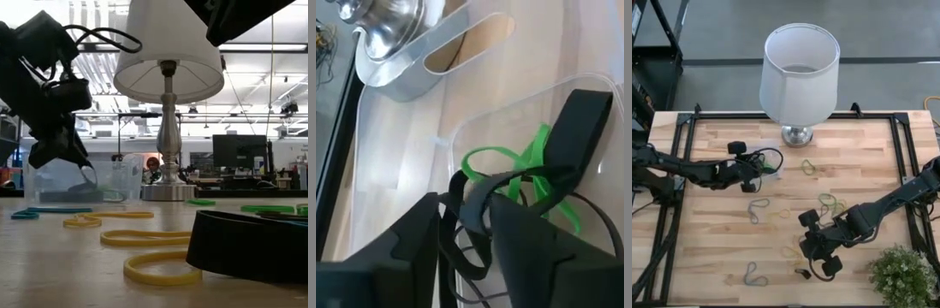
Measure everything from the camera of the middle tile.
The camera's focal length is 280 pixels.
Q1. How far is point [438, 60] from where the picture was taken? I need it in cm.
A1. 23.9

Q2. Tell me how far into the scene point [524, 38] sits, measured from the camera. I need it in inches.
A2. 8.3

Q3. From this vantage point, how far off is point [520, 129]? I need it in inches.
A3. 7.6

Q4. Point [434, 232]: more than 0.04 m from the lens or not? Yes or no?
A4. yes

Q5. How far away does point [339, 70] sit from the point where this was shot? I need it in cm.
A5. 223.8

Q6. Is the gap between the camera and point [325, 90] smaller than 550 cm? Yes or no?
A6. yes

